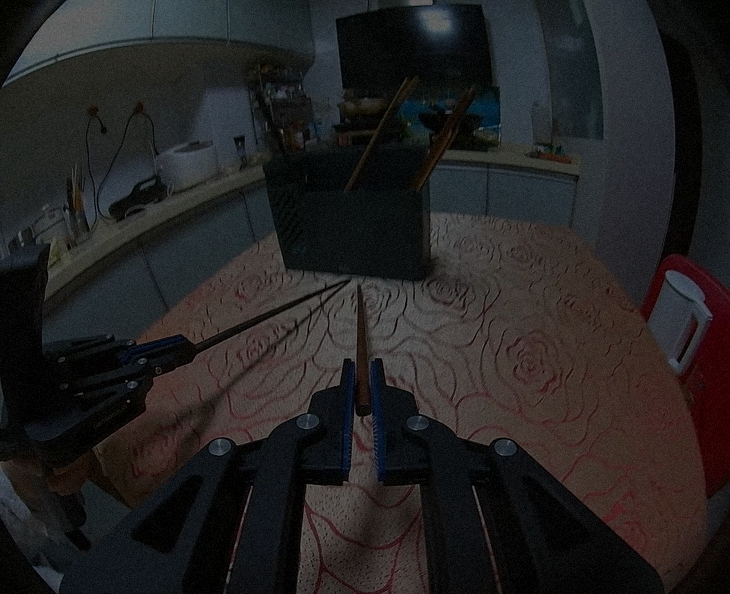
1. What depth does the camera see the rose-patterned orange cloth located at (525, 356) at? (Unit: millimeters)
223 mm
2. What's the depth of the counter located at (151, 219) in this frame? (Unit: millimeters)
569 mm
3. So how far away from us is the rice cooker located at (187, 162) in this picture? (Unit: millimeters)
895 mm
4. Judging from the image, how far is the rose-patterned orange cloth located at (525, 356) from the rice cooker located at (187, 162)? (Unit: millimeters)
1262 mm
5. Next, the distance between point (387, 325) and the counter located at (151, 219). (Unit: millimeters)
694 mm
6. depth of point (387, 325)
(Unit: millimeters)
283 mm
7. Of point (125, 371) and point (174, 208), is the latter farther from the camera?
yes
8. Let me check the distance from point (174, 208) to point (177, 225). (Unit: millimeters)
52 mm
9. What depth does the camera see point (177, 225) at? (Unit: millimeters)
666 mm
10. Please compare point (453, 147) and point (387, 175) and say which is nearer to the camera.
point (387, 175)
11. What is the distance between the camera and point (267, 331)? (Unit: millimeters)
294 mm
